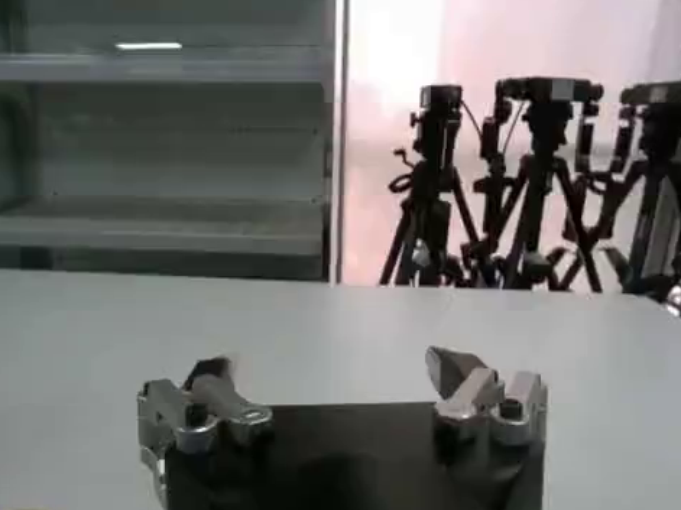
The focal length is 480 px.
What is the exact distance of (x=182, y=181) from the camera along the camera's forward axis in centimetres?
138.6

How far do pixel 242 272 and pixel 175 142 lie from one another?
0.417m

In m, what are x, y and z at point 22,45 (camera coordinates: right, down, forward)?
(-0.902, -0.593, 1.324)

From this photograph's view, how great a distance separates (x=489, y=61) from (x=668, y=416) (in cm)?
130.1

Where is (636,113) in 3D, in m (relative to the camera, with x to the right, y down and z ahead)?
(0.749, -0.357, 1.228)

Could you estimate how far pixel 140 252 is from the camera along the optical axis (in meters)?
1.398

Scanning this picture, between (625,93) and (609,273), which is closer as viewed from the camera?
(625,93)

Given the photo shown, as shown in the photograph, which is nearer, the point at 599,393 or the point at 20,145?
the point at 599,393

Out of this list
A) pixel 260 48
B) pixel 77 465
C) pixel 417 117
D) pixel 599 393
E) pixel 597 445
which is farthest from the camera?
pixel 260 48

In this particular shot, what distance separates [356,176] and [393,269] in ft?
0.955

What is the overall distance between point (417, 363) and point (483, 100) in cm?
123.9

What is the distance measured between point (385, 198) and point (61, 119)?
97.0 centimetres

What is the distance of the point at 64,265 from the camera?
1433 millimetres

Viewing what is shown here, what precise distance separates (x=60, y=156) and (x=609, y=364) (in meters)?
1.482

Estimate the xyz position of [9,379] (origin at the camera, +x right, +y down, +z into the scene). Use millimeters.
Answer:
(-265, 100, 371)

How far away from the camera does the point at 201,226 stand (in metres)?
1.144

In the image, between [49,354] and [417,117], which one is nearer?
[49,354]

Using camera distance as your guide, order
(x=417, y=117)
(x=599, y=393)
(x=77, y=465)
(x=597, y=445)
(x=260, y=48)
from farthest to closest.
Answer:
(x=260, y=48) > (x=417, y=117) > (x=599, y=393) > (x=597, y=445) > (x=77, y=465)

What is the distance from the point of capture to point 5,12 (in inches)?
50.40

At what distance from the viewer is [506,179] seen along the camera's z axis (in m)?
1.112

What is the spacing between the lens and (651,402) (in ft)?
1.231

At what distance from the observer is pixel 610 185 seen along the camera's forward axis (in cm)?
126.5

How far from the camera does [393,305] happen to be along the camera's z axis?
545 millimetres
